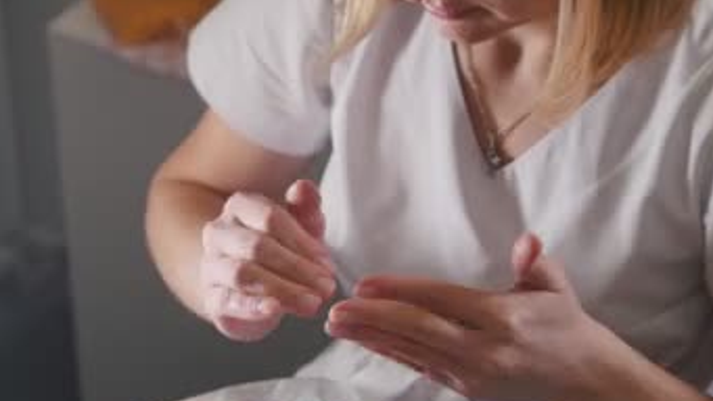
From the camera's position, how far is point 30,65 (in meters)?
2.16

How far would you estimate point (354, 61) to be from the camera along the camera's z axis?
128 centimetres

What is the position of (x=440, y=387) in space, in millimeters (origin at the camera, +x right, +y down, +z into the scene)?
(64, 142, 1314)

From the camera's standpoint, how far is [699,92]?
114 cm

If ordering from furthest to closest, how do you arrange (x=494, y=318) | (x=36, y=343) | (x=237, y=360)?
(x=36, y=343), (x=237, y=360), (x=494, y=318)

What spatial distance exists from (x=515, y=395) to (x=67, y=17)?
81 cm

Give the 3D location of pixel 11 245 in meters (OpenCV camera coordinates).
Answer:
(-0.44, 0.06, 2.25)

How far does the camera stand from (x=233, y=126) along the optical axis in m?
1.37

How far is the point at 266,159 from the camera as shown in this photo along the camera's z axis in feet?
4.56

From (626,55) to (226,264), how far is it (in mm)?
300

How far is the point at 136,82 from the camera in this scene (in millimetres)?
1702

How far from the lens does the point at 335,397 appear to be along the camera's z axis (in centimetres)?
134

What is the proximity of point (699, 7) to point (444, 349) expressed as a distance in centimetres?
31

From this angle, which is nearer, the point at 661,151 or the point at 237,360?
the point at 661,151

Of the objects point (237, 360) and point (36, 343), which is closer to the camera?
point (237, 360)

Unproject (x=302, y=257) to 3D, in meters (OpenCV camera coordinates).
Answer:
(-0.03, 0.04, 1.12)

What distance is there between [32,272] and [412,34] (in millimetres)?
1129

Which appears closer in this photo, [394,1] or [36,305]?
[394,1]

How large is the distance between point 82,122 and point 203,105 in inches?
5.7

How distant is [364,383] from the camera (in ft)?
4.42

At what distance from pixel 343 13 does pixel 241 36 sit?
0.11 meters

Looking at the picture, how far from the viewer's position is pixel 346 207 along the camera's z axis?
132 cm

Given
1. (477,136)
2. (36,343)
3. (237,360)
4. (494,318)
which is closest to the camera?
(494,318)
